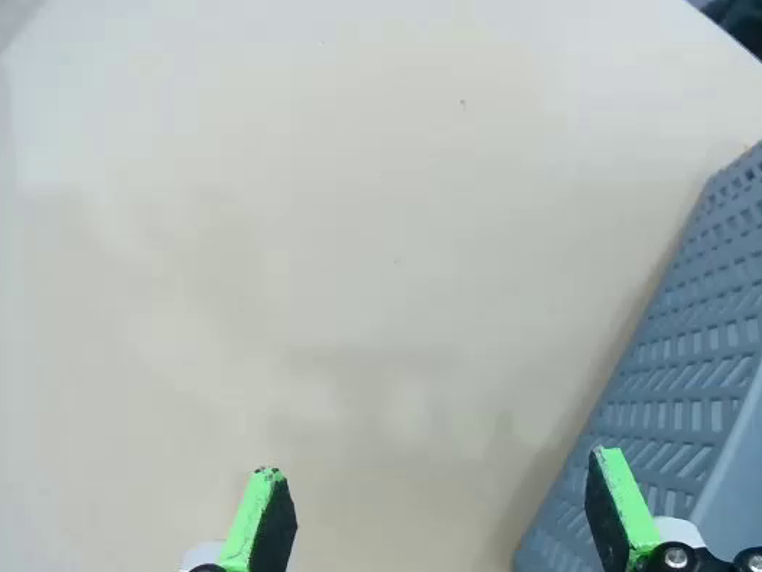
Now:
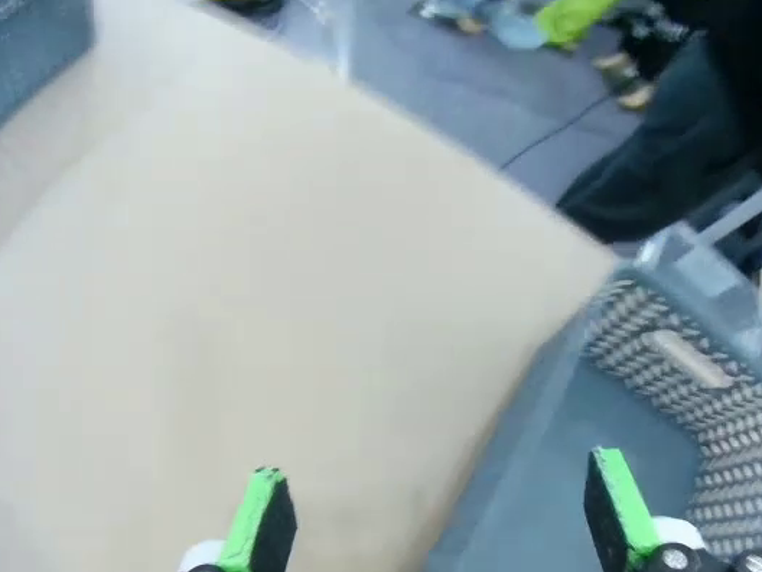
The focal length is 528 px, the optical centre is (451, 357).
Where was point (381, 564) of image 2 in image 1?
[497, 481]
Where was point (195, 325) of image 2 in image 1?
[222, 133]
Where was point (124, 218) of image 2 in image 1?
[130, 14]
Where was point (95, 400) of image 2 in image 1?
[80, 254]
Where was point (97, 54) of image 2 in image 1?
out of view
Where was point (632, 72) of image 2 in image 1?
out of view
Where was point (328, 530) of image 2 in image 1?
[420, 432]
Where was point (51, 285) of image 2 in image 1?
[31, 113]
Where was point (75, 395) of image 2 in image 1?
[55, 250]
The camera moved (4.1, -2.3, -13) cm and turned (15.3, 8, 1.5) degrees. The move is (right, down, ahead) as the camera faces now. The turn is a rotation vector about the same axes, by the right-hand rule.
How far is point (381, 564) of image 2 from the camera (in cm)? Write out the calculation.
In image 1: (497, 481)
Lens distortion: too large to triangulate
Estimated depth ≈ 35.9 cm
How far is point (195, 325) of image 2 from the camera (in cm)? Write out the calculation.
In image 1: (222, 133)
Lens distortion: too large to triangulate
Estimated depth ≈ 37.2 cm
